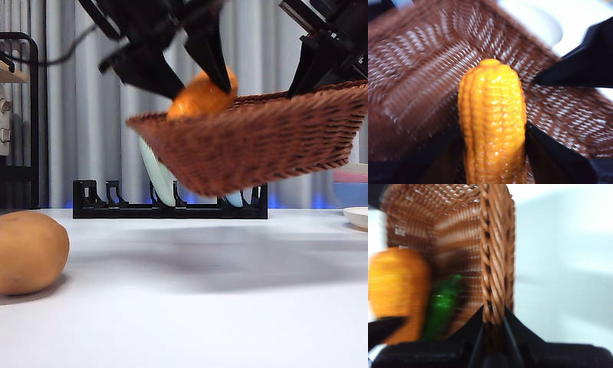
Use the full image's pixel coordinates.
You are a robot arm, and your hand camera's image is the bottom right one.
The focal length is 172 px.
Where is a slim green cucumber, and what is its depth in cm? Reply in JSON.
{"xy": [441, 306], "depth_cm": 19.6}
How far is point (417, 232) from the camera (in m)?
0.24
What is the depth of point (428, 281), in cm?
19.6
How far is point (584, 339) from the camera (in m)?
0.23
